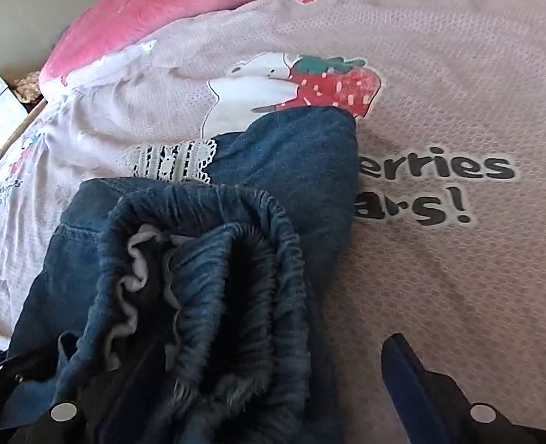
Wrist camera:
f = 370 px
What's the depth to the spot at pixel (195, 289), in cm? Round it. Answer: 10 cm
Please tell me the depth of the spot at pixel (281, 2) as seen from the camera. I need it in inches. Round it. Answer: 16 in
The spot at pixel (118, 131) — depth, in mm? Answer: 373 mm
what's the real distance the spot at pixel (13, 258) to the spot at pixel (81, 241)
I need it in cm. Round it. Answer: 24 cm
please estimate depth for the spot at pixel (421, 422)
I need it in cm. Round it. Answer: 7 cm
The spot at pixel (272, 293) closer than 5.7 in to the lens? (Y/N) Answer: Y
